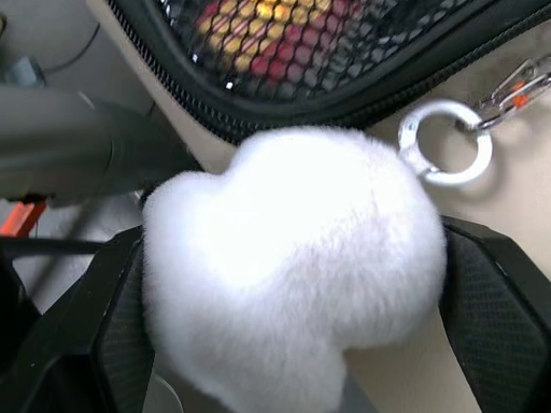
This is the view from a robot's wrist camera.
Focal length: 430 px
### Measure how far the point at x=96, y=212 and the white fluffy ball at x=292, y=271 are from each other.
88 centimeters

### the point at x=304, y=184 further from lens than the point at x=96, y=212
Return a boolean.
False

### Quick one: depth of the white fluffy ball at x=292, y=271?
7 centimeters

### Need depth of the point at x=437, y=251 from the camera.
8 centimeters

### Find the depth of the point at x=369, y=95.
10 centimeters

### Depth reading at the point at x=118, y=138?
38 centimeters

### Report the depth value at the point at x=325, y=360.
8 centimeters

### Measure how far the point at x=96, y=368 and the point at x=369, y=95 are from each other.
8 centimeters

